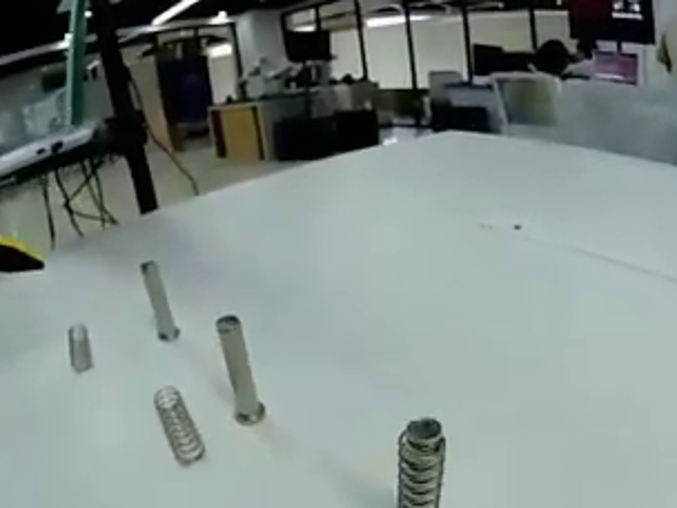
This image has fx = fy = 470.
- Tell me the distance from the camera to the spring-covered pin near [419, 473]. Give it in millimeters. Reply in plain English.
- The camera is separated from the spring-covered pin near [419, 473] by 139 millimeters.
- Pick the nearer of pixel [655, 313] and pixel [355, 500]. Reply in plain English.
- Comparing pixel [655, 313] with pixel [355, 500], the nearer to the camera is pixel [355, 500].
- Can you tell if pixel [675, 279] is more than 570 millimeters away from the camera?
- no
- What is the depth value of pixel [388, 59] (millimeters)? Reply in plain English.
- The camera is separated from pixel [388, 59] by 5826 millimeters.
- depth of pixel [413, 38] relative to pixel [524, 272], how much more
Give it in millimeters. Reply in plain English.
- The range offset of pixel [413, 38] beyond pixel [524, 272] is 5270 millimeters.
- How far is the spring-covered pin near [419, 473] away from pixel [413, 38] (millimeters)? Reply in plain English.
- Measured in 3D, the distance from the spring-covered pin near [419, 473] to pixel [413, 38] is 6291 millimeters.
- What distance separates pixel [312, 61] from the camera (millimeters)? Reply in plain English.
- Pixel [312, 61] has a depth from the camera of 5065 millimeters.
